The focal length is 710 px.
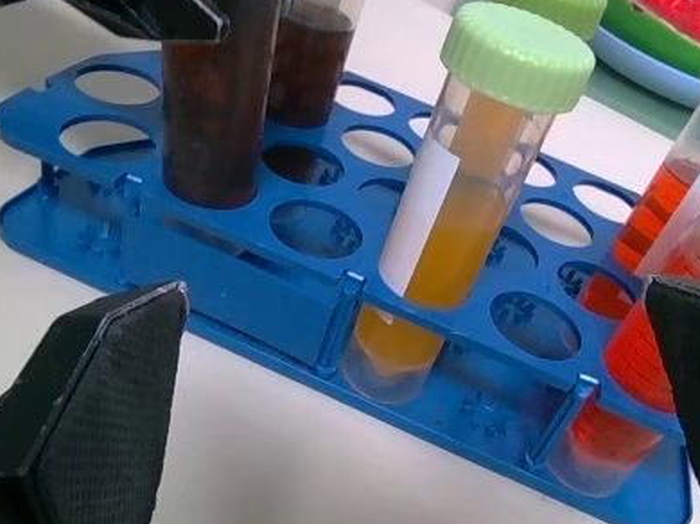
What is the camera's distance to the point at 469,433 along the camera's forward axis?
0.214 m

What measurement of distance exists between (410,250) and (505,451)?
0.072 m

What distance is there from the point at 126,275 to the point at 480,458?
0.122 meters

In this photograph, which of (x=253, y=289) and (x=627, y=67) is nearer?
(x=253, y=289)

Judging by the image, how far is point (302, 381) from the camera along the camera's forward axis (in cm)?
21.6

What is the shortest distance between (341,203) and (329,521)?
0.095 m

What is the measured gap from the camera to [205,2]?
160mm

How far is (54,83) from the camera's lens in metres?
0.233

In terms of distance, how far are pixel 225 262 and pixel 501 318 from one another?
0.083 metres

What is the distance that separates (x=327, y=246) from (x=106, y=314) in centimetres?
14.1

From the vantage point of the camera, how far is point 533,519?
203 millimetres

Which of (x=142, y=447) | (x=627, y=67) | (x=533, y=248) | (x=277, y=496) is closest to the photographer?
(x=142, y=447)

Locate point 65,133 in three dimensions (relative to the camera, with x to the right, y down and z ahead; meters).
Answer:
(-0.090, -0.041, 0.228)

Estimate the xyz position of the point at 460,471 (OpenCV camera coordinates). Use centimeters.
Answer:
(3.3, 6.3, 20.9)

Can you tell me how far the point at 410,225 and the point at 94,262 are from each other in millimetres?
104

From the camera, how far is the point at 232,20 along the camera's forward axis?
16.8 centimetres

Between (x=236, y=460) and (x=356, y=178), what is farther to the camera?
(x=356, y=178)

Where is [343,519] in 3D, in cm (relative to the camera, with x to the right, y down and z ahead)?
(-0.2, 6.8, 18.5)

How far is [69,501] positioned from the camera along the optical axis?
0.213 ft

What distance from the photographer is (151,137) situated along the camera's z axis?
0.741 ft

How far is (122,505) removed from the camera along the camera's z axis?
0.077m

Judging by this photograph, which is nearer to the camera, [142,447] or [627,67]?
[142,447]

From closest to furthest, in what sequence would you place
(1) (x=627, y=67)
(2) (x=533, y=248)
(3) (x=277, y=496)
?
(3) (x=277, y=496)
(2) (x=533, y=248)
(1) (x=627, y=67)
